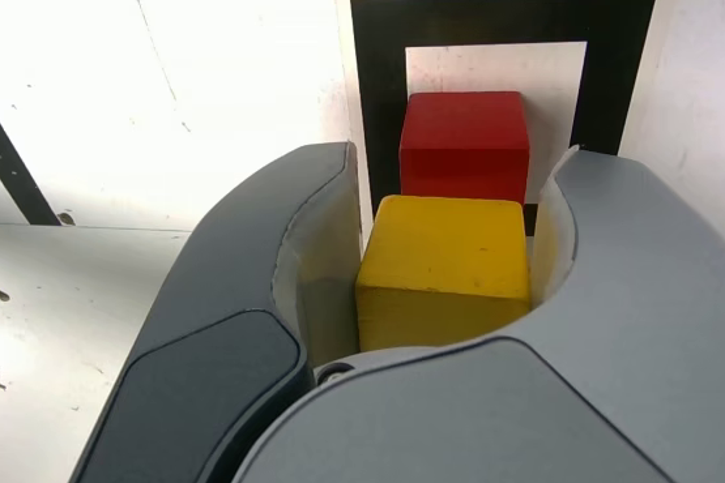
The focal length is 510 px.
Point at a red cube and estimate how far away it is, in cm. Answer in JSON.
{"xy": [465, 148], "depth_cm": 15.6}
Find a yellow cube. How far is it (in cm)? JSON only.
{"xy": [468, 255], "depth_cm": 11.9}
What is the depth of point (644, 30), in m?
0.164
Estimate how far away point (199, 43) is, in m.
0.192
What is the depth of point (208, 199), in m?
0.240
